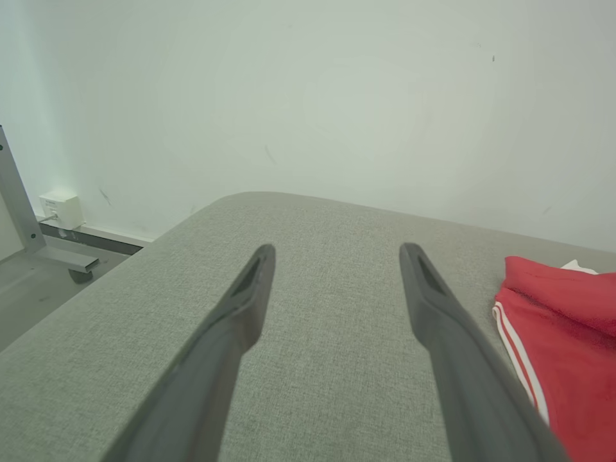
- depth reading for the white wall box at 59,208 (centimetres): 88
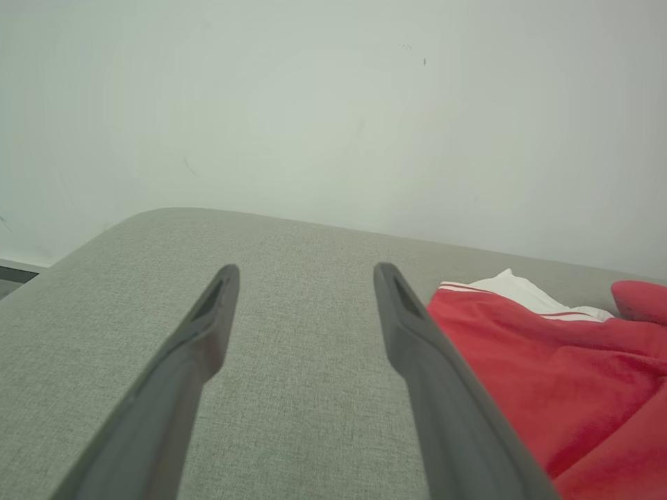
- depth reading for the garment at 587,376 (centimetres): 27
